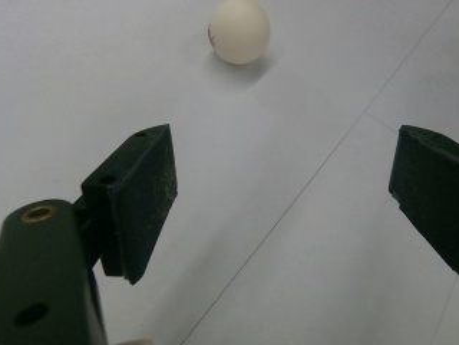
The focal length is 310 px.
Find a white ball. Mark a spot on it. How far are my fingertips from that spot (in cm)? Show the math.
Where the fingertips would meet: pixel (277, 158), depth ≈ 10.8 cm
White ball: pixel (240, 26), depth ≈ 18.4 cm
Ahead = object depth − fingertip depth = 18.4 − 10.8 = 7.6 cm
Right of the fingertips ≈ -1.9 cm
Down from the fingertips ≈ -8.2 cm
Total distance = √(ahead² + right² + down²) = √(7.6² + (-1.9)² + (-8.2)²) = 11.3 cm
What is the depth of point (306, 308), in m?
0.146
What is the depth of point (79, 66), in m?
0.195
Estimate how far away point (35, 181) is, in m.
0.156
